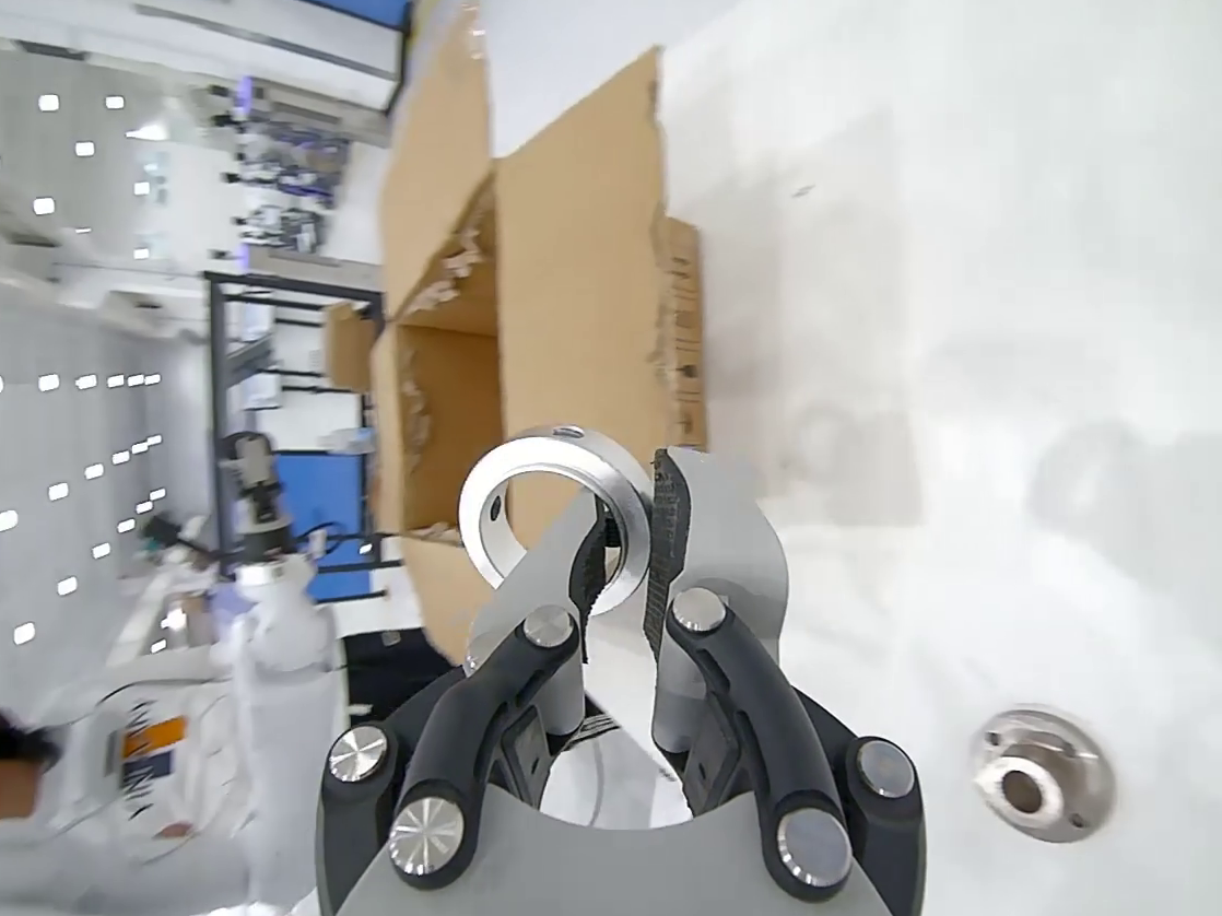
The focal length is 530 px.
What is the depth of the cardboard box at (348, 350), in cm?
140.5
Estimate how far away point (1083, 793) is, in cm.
20.4
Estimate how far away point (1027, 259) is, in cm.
22.3
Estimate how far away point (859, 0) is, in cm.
27.8
